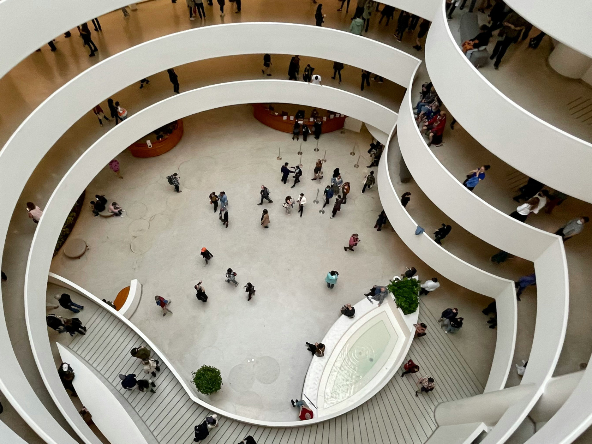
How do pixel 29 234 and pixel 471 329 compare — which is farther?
pixel 471 329

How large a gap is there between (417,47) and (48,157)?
12.9 meters

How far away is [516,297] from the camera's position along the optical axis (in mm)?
11991

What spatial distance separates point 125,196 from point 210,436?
9.57 meters

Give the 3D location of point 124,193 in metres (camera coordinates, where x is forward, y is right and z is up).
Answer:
(16.45, -6.84, 1.11)

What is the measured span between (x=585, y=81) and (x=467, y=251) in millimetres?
5153

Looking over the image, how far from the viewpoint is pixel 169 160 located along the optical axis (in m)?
17.6

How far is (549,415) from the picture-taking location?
849 cm

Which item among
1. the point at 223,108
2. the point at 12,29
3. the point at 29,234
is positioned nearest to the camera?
the point at 12,29

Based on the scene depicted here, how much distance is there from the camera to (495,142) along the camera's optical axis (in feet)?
32.7

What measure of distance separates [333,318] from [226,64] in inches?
440

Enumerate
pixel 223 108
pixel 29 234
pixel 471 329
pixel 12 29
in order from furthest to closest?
pixel 223 108 > pixel 471 329 > pixel 29 234 > pixel 12 29

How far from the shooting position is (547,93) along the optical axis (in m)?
10.5

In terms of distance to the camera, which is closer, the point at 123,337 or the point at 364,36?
the point at 123,337

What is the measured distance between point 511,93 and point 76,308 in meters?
13.2

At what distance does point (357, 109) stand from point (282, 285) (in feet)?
23.6

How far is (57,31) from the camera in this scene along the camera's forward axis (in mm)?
10816

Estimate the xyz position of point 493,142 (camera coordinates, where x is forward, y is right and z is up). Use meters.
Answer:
(10.02, 4.38, 1.79)

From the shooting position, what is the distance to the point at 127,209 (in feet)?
52.6

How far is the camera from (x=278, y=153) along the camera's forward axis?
18.2m

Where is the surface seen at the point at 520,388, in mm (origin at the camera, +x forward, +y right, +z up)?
(9409, 4686, -3516)

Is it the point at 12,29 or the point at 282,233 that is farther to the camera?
the point at 282,233

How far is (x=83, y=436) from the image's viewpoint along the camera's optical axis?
28.7 feet
